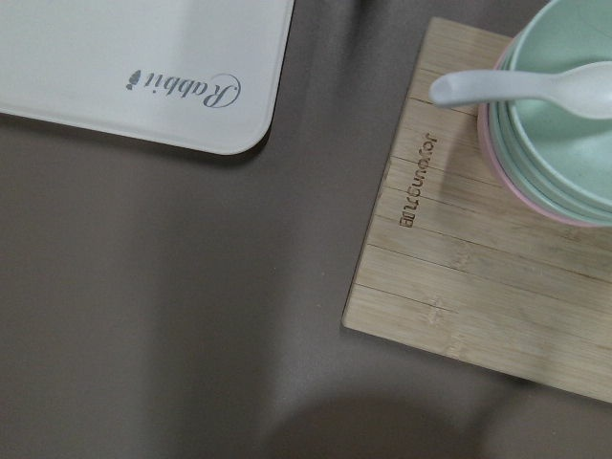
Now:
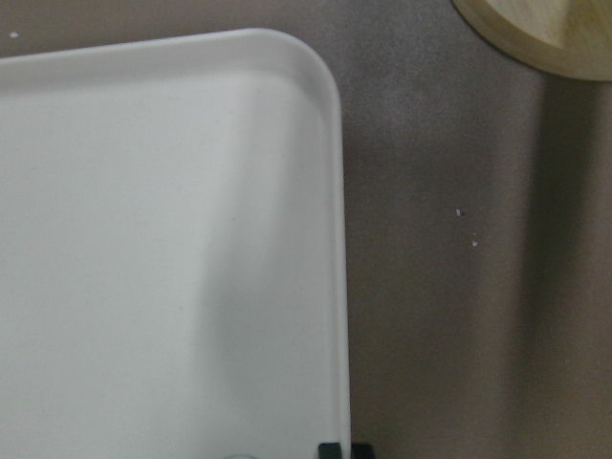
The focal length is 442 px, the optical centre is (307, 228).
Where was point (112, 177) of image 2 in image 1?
out of view
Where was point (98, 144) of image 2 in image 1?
out of view
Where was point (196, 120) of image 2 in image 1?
out of view
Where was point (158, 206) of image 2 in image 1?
out of view
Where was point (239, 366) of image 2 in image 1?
[199, 25]
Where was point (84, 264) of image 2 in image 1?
out of view
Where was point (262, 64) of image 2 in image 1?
out of view
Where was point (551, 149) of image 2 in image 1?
out of view
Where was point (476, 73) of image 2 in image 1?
out of view
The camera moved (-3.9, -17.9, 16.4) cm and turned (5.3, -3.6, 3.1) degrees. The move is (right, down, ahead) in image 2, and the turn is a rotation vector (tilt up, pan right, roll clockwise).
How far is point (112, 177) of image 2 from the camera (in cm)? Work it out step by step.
Same point in image 1: out of view, so can't triangulate
Depth: about 20.0 cm
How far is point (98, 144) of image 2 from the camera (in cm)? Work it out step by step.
Same point in image 1: out of view, so can't triangulate
Depth: about 20.1 cm
